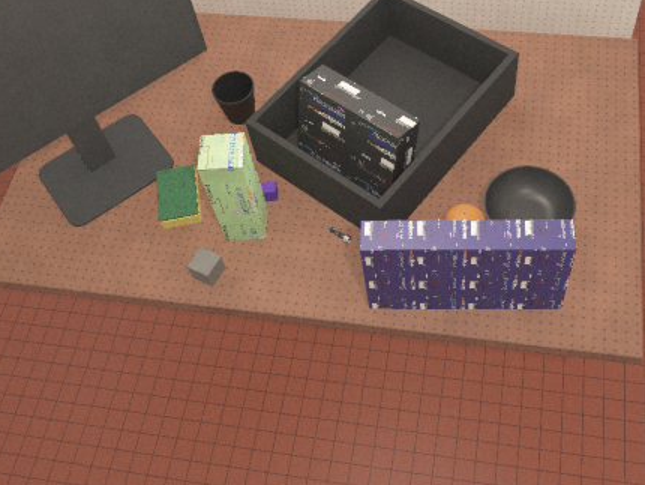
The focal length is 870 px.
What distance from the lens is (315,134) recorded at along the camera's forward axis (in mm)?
1533

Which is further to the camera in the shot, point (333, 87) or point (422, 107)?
point (422, 107)

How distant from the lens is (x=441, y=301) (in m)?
1.395

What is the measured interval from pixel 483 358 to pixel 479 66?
0.820 metres

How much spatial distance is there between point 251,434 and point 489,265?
1.026 metres

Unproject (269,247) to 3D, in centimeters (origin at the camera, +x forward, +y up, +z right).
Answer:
(151.7, -0.7, -9.2)

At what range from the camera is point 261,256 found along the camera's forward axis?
151.0 cm

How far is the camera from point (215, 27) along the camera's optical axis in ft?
5.883

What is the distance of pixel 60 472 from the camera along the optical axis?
2.128 m

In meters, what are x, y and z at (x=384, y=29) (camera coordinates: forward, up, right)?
(1.695, 0.421, 0.123)

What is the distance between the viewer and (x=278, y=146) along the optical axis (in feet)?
4.876

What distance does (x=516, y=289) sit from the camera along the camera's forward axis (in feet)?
4.404

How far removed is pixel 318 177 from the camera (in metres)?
1.468

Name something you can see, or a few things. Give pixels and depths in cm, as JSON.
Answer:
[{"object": "sponge", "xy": [179, 197], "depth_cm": 155.2}, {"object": "block", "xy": [206, 266], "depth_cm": 146.4}, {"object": "box", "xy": [233, 186], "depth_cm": 138.1}]

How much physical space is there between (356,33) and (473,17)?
1.183 feet

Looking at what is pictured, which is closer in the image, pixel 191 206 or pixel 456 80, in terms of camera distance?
pixel 191 206

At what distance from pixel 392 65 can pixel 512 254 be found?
58.4 centimetres
